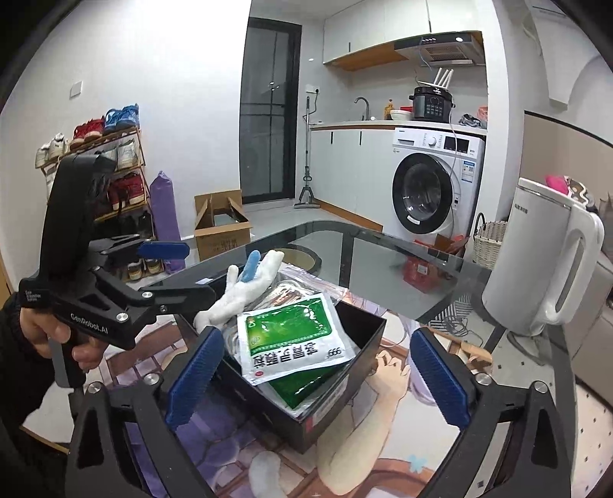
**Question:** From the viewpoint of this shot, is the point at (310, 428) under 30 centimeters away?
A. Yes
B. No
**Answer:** A

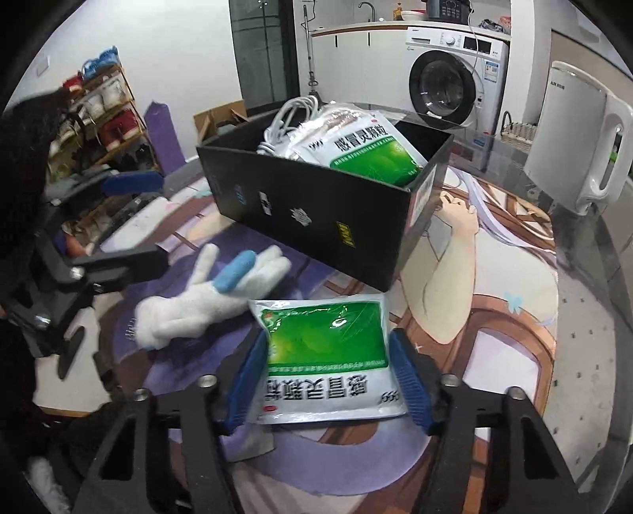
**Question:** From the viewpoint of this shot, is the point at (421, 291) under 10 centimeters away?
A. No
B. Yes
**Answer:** A

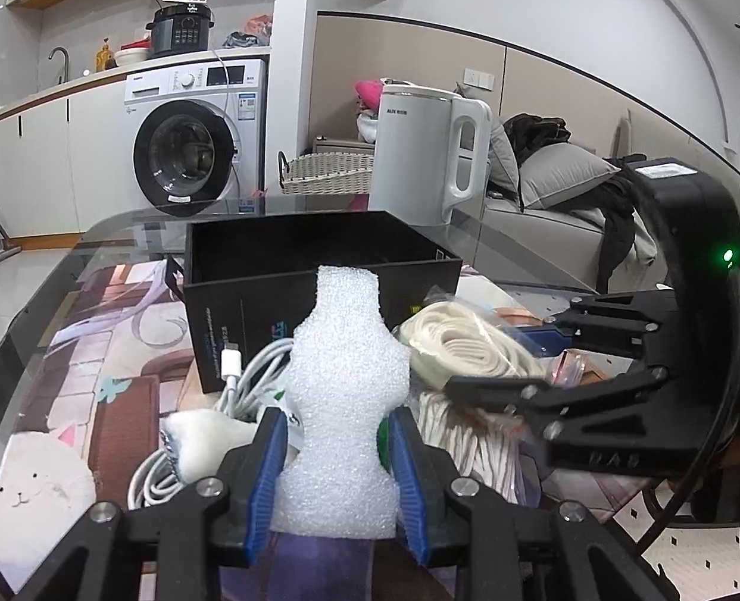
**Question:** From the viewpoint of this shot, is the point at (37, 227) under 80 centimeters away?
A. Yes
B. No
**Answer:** B

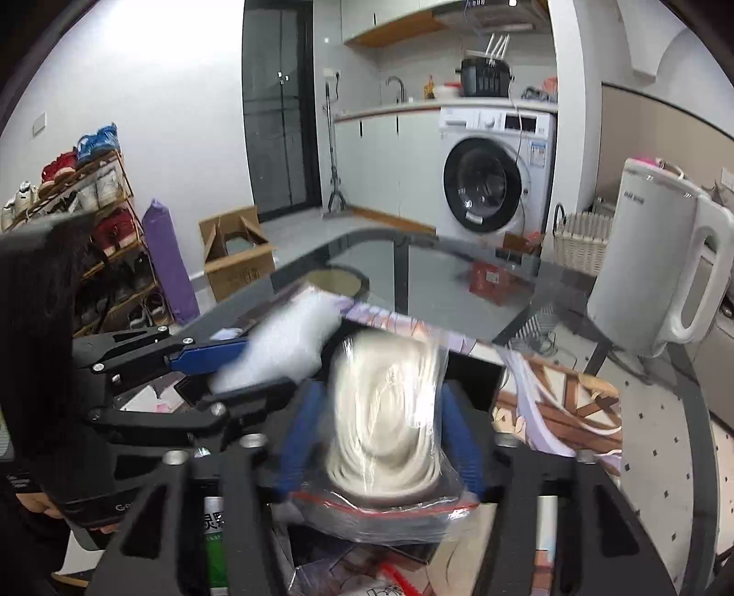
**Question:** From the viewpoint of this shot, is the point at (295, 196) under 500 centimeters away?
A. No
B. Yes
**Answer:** B

